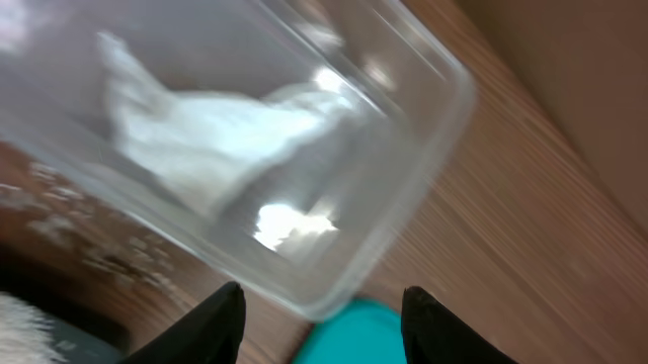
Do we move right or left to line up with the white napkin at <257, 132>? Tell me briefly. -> From what I can see, left.
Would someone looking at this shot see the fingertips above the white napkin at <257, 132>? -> No.
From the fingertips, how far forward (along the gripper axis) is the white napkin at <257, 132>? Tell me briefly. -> About 6.3 inches along the axis.
